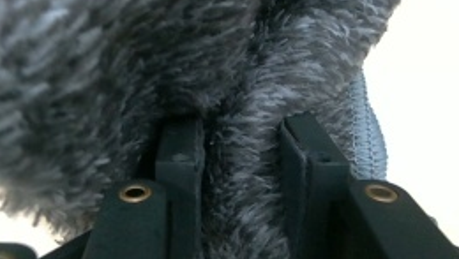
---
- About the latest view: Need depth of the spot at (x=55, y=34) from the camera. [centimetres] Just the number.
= 6.5
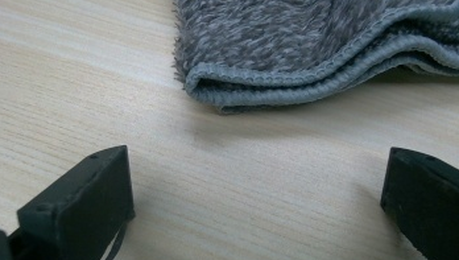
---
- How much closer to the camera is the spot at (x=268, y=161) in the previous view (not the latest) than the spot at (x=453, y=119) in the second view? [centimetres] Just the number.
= 2.2
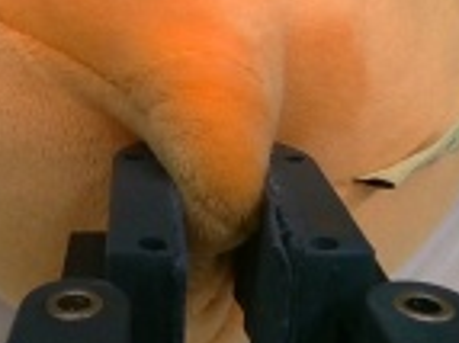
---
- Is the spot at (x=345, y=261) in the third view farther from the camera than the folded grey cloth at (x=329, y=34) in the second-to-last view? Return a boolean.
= false
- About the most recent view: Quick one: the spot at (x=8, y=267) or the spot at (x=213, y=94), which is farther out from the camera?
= spot at (x=8, y=267)
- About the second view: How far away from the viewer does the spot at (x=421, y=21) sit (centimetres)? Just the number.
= 9.6
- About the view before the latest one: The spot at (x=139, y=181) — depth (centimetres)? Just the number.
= 10.4
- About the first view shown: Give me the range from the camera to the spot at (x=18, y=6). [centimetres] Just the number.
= 6.2
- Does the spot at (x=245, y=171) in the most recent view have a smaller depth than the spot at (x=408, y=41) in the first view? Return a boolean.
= true
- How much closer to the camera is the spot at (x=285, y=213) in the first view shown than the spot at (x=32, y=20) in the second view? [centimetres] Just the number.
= 5.7
